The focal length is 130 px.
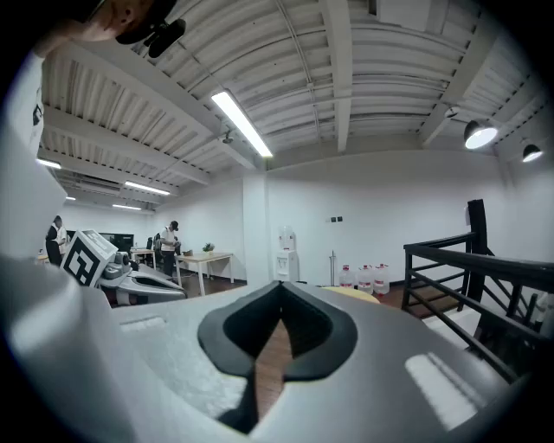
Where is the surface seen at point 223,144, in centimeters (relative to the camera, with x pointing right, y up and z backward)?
(-85.2, 108.7, -176.1)

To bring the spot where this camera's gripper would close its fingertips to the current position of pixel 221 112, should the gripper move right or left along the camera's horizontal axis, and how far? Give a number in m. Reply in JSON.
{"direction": "left", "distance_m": 0.840}

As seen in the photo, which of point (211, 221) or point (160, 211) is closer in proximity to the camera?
point (211, 221)

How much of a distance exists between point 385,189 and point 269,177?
7.316 feet

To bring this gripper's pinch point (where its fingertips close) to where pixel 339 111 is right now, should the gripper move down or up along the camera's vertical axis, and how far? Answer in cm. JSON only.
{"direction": "up", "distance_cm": 141.6}

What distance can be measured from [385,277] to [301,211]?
179.8 cm

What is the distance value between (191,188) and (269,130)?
115.90 inches

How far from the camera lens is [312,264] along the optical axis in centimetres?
221.1

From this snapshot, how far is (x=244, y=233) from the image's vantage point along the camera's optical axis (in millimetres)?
2516

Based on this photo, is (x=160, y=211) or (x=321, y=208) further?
(x=160, y=211)

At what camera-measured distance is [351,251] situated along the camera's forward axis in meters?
2.008

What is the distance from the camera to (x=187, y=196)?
347.2 cm

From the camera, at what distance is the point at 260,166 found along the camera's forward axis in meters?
2.568

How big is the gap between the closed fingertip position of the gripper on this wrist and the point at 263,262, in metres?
2.368

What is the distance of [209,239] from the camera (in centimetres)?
299.7

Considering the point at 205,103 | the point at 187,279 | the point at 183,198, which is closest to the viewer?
the point at 205,103

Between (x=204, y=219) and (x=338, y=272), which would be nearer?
(x=338, y=272)

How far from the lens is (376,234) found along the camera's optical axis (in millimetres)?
1889

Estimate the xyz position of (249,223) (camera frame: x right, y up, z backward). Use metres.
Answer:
(-0.581, -0.156, -2.503)

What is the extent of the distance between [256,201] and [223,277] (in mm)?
1980

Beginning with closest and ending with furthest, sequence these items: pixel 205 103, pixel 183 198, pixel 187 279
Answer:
pixel 205 103
pixel 187 279
pixel 183 198

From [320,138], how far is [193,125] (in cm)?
213.7

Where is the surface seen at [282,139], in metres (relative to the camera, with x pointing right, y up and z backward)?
(0.061, 1.430, -2.239)

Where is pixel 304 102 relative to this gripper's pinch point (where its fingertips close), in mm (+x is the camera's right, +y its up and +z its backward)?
(349, 1614, -1333)

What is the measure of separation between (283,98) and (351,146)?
4.964ft

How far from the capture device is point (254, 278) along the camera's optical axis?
2.330 m

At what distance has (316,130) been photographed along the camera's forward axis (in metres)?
2.002
